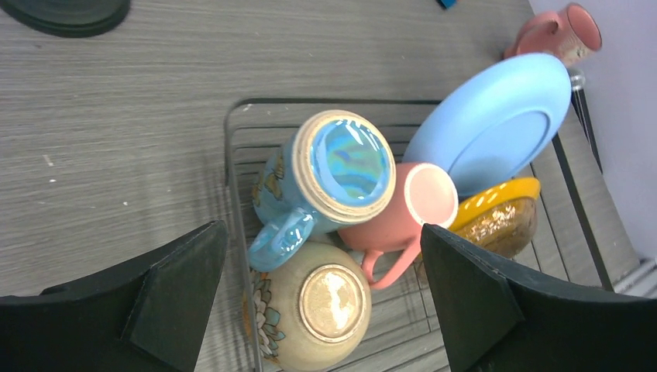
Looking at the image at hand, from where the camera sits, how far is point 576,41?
1.668 feet

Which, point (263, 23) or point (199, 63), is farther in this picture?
point (263, 23)

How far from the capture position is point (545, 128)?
13.53 inches

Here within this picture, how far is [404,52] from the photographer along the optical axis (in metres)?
0.501

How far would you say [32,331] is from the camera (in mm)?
52

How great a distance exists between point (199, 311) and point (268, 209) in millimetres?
163

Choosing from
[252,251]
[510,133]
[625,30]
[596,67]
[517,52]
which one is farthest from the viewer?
[596,67]

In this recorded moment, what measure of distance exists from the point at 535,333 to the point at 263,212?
247 millimetres

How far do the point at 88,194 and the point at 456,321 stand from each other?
302 millimetres

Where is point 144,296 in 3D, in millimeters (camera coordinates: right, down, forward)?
(-46, 27, 82)

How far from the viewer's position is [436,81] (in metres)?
0.515

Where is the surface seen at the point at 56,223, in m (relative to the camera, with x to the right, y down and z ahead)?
(-0.218, 0.030, 0.266)

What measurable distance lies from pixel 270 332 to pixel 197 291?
156mm

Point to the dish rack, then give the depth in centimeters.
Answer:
(256, 101), 37.1 centimeters

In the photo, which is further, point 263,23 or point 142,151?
point 263,23

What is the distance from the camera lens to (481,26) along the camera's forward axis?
2.016 ft

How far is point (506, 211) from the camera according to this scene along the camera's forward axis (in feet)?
1.053

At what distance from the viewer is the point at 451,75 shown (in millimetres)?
537
